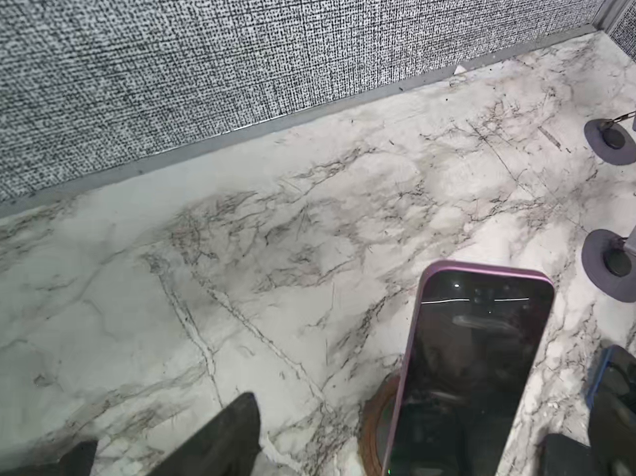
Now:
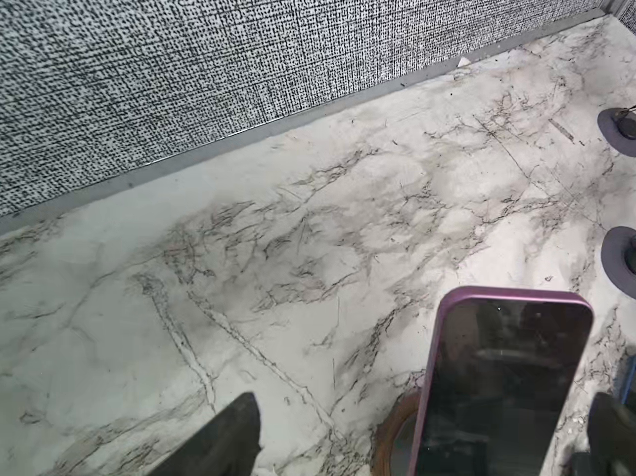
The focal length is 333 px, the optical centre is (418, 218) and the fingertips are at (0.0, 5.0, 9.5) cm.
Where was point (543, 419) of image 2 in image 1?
[509, 392]
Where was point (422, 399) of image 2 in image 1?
[402, 374]
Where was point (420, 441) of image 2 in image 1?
[398, 413]
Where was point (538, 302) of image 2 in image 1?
[504, 277]
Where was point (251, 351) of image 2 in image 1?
[250, 328]
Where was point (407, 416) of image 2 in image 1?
[392, 393]
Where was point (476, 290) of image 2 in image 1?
[450, 263]
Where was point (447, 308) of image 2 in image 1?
[425, 282]
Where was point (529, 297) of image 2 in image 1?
[497, 272]
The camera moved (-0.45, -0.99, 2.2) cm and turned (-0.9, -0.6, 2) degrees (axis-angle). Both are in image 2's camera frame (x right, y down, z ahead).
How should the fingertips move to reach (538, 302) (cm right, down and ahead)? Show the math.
Same point in image 1: (504, 277)
Lens distortion: small
With the camera's turn undone = (504, 277) rotated by (0.9, 0.6, -2) degrees = (509, 269)
Parallax in y = 269 − 302 = -33 px
Pixels from centre = 269 − 218 = 51 px
Depth = (focal length × move down − pixels from centre × move ahead) ÷ parallax = (333 × (-0.99) − 51 × 2.2) ÷ (-33) = (-329.67 − 112.2) ÷ (-33) = -441.87 ÷ (-33) = 13.4 cm
Right of the camera ≈ 4.8 cm
Down from the camera ≈ 3.2 cm
Offset = (right, down, depth) − fingertips = (4.8, 3.2, 13.4) − (0.0, 5.0, 9.5) = (4.8, -1.8, 3.9) cm
Between the fingers? no
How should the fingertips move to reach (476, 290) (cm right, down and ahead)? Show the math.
Same point in image 1: (450, 263)
Lens distortion: small
With the camera's turn undone = (450, 263) rotated by (0.9, 0.6, -2) degrees = (455, 257)
Parallax in y = 257 − 290 = -33 px
Pixels from centre = 257 − 218 = 39 px
Depth = (focal length × move down − pixels from centre × move ahead) ÷ parallax = (333 × (-0.99) − 39 × 2.2) ÷ (-33) = (-329.67 − 85.8) ÷ (-33) = -415.47 ÷ (-33) = 12.6 cm
Right of the camera ≈ 2.2 cm
Down from the camera ≈ 2.5 cm
Offset = (right, down, depth) − fingertips = (2.2, 2.5, 12.6) − (0.0, 5.0, 9.5) = (2.2, -2.5, 3.1) cm
Between the fingers? no
